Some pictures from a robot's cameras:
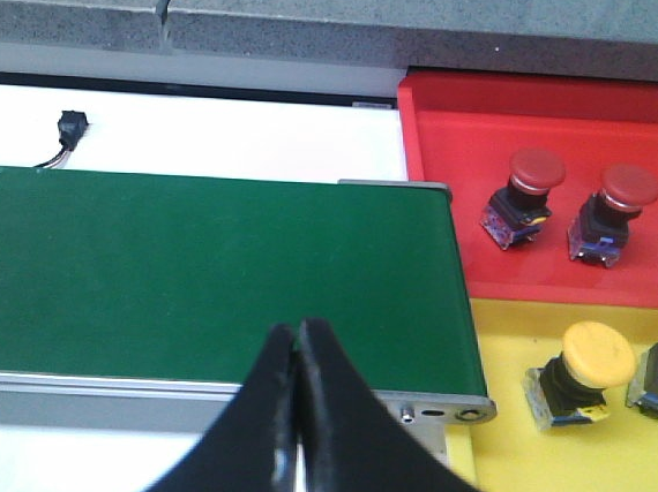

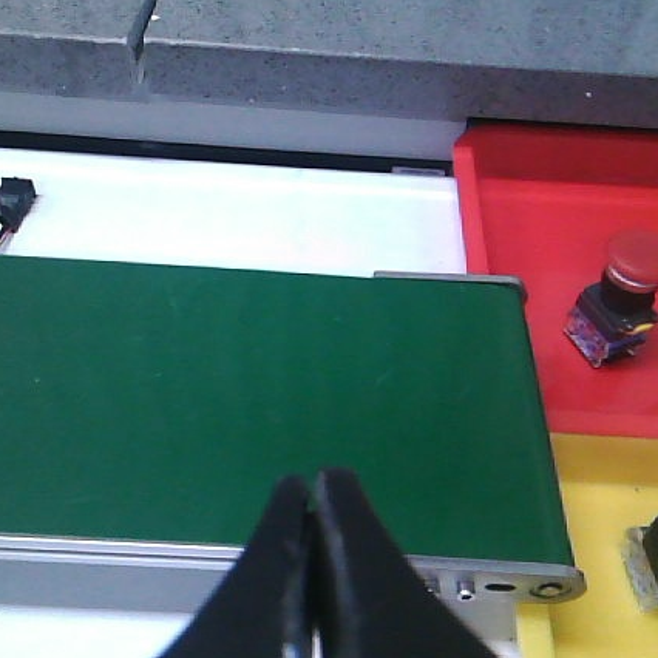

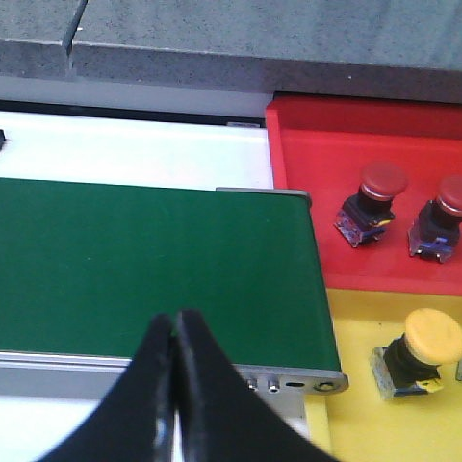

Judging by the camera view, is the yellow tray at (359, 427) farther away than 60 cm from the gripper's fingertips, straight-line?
nope
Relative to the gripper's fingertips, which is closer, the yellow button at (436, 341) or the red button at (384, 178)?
yellow button
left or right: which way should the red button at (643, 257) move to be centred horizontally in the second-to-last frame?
left
